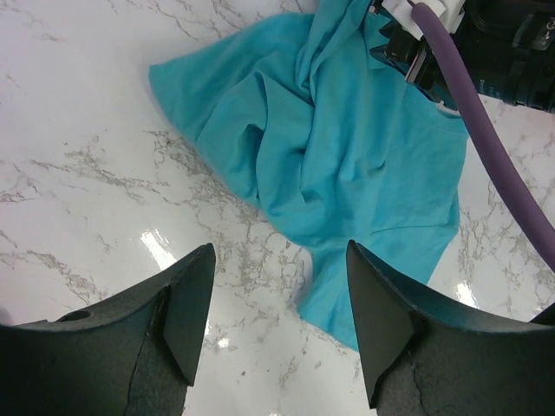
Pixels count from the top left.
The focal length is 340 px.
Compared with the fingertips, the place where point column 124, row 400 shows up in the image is lower.
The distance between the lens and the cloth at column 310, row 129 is 0.327 m.
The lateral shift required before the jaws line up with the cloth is 0.029 m right.
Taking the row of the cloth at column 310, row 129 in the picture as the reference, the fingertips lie below it.
